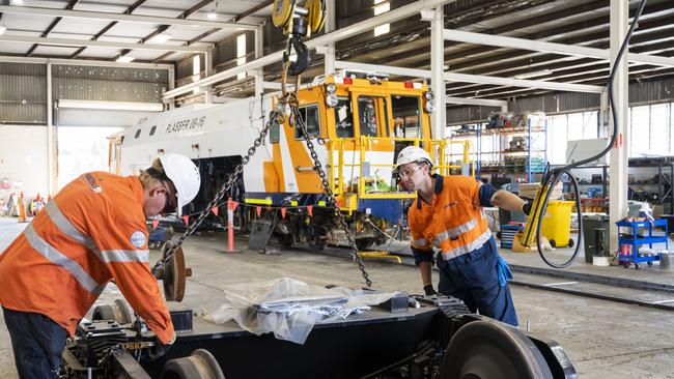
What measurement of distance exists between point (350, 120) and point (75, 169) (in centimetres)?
2145

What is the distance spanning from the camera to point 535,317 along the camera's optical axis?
7.16m

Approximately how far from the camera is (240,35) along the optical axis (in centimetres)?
2312

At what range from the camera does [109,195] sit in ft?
9.32

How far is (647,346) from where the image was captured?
5.98 meters

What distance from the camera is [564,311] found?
754 centimetres

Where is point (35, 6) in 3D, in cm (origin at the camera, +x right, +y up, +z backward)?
(-823, 500, -1886)

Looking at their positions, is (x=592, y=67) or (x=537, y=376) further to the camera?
(x=592, y=67)

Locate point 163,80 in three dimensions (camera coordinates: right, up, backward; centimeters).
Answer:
(-750, 472, -2980)

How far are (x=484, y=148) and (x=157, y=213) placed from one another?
1195 inches

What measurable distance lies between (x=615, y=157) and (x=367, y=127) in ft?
13.0

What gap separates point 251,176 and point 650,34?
11.5m

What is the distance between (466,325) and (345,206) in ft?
25.5

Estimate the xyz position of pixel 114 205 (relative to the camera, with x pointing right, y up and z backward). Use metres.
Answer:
(-0.90, -0.07, -2.80)

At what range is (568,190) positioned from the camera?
75.2 ft

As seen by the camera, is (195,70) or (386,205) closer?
(386,205)

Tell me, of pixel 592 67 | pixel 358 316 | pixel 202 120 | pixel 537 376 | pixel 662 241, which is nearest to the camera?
pixel 537 376

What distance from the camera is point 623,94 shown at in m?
11.0

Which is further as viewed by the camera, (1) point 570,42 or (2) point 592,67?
(2) point 592,67

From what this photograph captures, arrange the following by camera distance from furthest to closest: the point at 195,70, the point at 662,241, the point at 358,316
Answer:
the point at 195,70 → the point at 662,241 → the point at 358,316

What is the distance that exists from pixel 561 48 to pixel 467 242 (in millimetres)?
12185

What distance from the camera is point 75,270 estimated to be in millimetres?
2898

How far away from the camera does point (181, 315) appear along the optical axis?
323 cm
